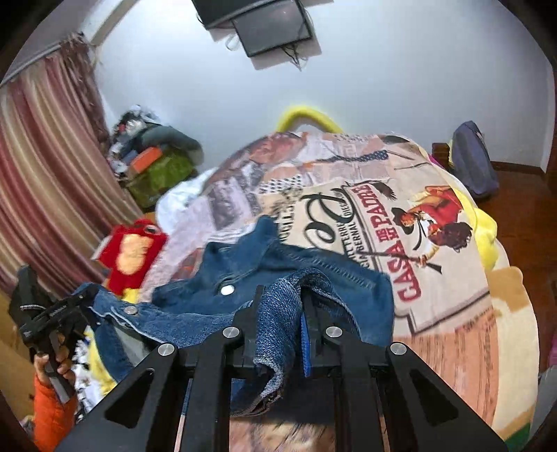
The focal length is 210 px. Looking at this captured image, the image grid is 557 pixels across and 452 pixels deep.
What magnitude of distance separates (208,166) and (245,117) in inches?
23.35

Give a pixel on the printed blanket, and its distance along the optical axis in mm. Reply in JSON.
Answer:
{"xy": [435, 278], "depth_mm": 252}

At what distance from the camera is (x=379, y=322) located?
22.4cm

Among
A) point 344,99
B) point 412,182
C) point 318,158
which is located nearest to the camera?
point 412,182

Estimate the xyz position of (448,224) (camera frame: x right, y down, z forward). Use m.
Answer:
(0.299, -0.018, 0.294)

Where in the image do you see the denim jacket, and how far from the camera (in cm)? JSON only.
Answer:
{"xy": [279, 264], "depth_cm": 32.3}

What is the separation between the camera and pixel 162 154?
1374mm

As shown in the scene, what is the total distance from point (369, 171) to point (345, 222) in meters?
0.21

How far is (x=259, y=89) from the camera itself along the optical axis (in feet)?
3.74

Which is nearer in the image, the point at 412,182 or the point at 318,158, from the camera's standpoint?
the point at 412,182

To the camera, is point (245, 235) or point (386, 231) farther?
point (245, 235)

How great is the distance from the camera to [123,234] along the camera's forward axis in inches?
24.83

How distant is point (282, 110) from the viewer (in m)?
1.23

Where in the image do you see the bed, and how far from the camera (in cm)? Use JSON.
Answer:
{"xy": [453, 313], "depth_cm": 20.7}

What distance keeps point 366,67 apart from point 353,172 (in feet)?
3.09

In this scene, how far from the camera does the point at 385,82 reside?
2.936ft

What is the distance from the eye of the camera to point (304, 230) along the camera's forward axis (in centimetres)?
36.7

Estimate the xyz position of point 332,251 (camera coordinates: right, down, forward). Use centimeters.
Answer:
(8.0, 2.5, 32.1)

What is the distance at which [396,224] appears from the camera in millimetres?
329

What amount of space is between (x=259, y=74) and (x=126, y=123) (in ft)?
3.68
